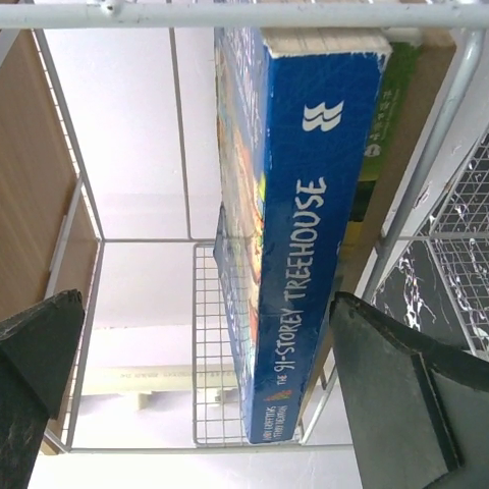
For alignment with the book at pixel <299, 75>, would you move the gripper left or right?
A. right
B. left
A
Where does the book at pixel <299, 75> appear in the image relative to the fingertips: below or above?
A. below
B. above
B
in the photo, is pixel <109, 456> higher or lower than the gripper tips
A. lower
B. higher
A
